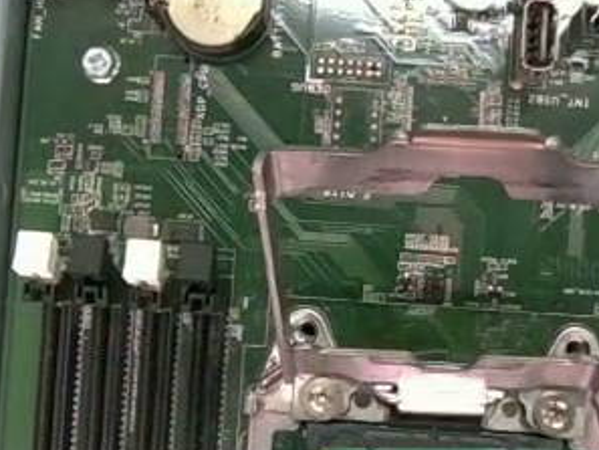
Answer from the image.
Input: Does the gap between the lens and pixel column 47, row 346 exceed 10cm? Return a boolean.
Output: True
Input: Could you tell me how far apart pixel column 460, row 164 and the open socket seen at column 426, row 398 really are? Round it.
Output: 5cm.
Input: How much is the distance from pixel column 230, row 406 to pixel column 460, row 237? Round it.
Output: 6cm.
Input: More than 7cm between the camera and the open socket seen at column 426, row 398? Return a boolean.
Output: True
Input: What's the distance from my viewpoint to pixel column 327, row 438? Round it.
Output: 15cm.
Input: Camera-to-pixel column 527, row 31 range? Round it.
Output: 16cm.
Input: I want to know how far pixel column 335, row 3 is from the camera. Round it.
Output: 17cm.
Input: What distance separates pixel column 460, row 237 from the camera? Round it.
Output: 16cm.
